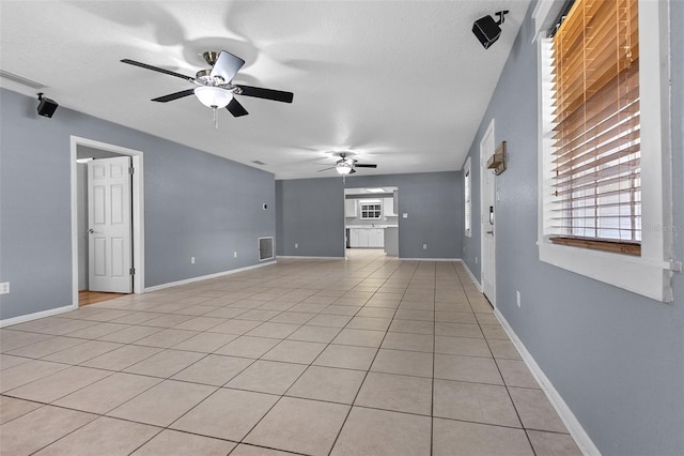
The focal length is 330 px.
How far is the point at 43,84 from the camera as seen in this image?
3.18 meters

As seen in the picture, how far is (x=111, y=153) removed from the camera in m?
5.48

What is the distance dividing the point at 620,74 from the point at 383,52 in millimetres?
1858

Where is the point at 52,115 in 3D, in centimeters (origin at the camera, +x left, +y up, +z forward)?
(319, 124, 360)

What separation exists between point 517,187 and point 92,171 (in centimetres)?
573

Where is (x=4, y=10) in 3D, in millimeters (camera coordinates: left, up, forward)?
(2162, 1395, 2096)

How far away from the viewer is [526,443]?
4.59ft

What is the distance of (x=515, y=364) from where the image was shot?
2.18 m

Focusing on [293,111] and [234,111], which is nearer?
[234,111]

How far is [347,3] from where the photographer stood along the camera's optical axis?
6.73 ft

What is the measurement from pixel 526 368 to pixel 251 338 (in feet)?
6.74

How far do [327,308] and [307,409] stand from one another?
6.81 feet

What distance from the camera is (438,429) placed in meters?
1.50

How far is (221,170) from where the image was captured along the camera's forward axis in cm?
662

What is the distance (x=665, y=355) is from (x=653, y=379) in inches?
4.2

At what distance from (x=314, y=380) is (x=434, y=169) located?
23.9 ft

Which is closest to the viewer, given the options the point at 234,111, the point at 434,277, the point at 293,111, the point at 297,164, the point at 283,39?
the point at 283,39

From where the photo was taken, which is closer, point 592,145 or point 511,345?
point 592,145

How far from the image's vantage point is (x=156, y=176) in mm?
5078

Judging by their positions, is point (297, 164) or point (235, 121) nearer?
point (235, 121)

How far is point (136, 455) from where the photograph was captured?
1.35 metres

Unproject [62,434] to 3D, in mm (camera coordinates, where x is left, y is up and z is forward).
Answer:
(1295, -954, 1515)

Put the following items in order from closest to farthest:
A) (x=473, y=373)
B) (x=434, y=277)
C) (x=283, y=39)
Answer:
(x=473, y=373)
(x=283, y=39)
(x=434, y=277)
